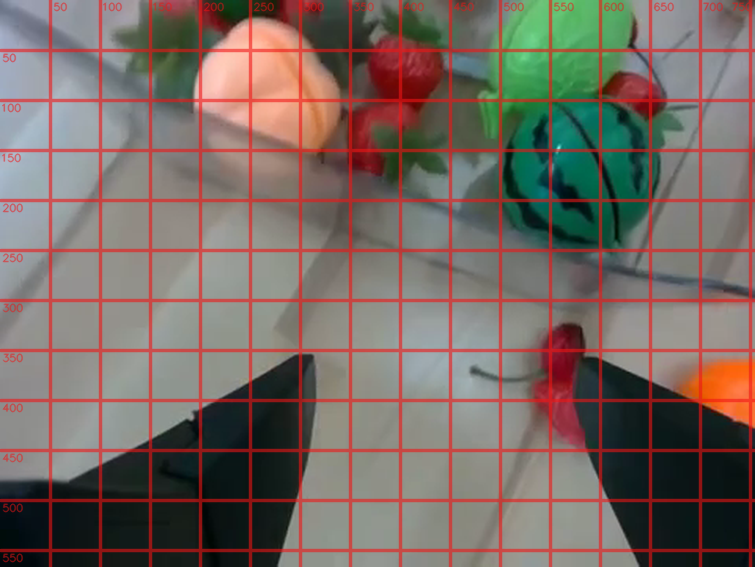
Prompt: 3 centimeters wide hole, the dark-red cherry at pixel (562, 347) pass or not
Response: Yes.

